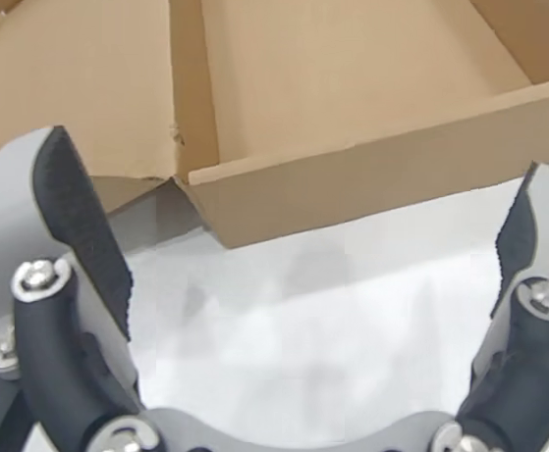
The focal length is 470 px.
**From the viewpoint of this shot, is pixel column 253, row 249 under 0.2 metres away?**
No

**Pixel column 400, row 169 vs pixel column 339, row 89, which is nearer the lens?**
Pixel column 400, row 169

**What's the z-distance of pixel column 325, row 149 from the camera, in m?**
Around 0.204 metres

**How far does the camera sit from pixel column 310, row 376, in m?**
Around 0.227 metres

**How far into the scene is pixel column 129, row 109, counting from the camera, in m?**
Around 0.242 metres

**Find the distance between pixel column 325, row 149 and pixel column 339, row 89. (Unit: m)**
Around 0.115 metres

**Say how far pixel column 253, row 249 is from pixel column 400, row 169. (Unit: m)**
Around 0.089 metres

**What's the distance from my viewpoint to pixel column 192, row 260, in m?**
Around 0.265 metres

